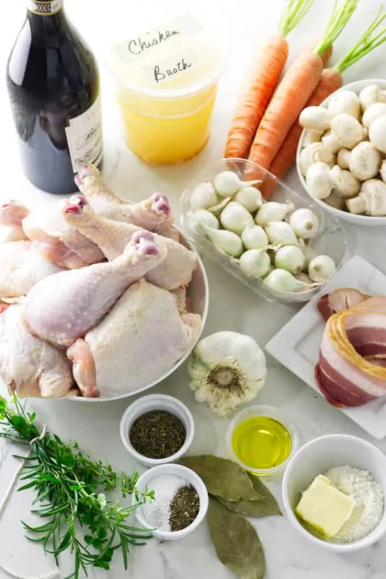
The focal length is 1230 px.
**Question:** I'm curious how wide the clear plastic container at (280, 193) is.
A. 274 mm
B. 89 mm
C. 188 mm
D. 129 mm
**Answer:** B

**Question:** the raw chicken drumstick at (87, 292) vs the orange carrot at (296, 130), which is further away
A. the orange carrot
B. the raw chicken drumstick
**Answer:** A

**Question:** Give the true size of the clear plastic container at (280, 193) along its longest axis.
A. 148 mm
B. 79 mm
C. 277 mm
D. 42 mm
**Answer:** A

